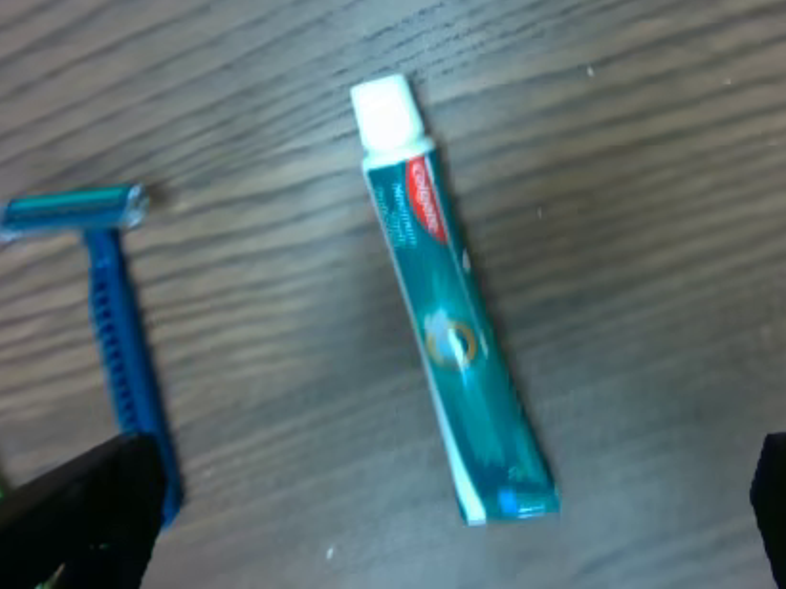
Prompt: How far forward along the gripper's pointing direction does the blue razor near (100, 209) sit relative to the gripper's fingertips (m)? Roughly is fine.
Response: 0.09m

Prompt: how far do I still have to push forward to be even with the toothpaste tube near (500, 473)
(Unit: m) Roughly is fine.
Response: 0.08m

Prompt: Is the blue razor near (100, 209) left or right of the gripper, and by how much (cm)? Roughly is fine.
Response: 10cm to the left

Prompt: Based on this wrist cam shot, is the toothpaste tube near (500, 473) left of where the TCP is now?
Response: No

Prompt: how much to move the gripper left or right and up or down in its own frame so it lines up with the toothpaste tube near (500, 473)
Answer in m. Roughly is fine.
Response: 0.02m to the right, 0.08m down

